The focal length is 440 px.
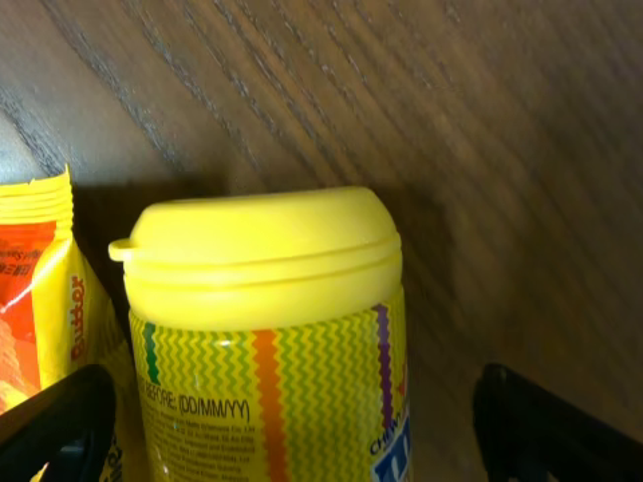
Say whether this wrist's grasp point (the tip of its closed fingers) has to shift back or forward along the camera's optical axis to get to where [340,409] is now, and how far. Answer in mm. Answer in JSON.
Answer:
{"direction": "back", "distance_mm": 21}

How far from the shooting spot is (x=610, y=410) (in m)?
0.146

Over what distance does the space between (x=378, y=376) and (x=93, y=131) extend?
0.314ft

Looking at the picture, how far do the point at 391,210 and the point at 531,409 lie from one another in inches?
2.52

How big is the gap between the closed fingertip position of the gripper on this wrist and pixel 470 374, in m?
0.068

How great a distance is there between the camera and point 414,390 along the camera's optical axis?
0.135 m

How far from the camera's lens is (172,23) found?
0.112m

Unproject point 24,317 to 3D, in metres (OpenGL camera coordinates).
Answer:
(-0.055, -0.014, -0.076)

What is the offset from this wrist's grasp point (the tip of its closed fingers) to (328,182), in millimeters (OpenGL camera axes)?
(9, 51, -28)

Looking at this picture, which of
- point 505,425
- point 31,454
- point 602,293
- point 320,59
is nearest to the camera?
point 31,454

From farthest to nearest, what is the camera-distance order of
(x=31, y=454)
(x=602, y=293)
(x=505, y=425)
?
1. (x=602, y=293)
2. (x=505, y=425)
3. (x=31, y=454)

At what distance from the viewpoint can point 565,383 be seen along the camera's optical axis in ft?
0.467

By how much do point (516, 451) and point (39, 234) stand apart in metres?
0.101

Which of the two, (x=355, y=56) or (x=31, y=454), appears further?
(x=355, y=56)

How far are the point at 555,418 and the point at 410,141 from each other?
79 mm

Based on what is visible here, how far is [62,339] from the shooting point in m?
0.079

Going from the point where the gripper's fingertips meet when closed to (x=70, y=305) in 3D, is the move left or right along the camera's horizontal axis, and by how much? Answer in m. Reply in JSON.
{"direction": "left", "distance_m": 0.040}

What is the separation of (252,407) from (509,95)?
11.1 cm

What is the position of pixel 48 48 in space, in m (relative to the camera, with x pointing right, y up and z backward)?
(-0.072, 0.051, -0.108)

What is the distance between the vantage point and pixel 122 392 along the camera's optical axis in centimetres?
9.8

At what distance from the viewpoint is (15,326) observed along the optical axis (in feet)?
0.249

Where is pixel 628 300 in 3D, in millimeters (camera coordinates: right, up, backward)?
(95, -19, -142)

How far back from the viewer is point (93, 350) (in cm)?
9.0

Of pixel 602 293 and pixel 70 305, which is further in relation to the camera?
pixel 602 293

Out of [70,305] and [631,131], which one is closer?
[70,305]

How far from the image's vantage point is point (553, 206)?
13.4 cm

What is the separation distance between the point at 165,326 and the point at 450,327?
91mm
